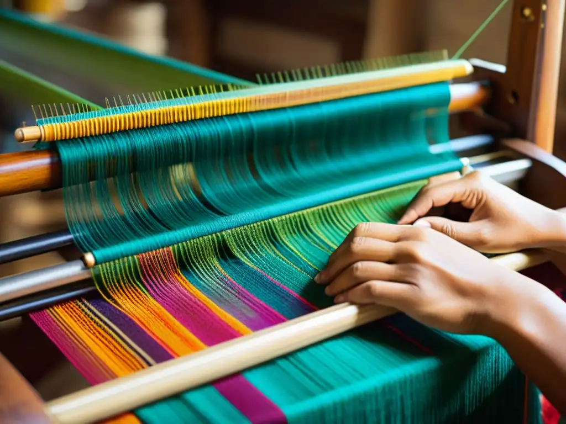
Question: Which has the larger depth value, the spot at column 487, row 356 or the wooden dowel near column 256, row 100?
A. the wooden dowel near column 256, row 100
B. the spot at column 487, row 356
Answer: A

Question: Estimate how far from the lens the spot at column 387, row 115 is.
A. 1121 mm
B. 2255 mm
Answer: A

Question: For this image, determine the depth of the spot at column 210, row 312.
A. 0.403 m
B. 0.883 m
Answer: B

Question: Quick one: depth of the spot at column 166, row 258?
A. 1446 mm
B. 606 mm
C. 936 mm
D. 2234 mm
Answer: C

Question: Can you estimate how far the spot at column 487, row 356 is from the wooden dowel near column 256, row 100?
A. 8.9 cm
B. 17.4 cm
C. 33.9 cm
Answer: C

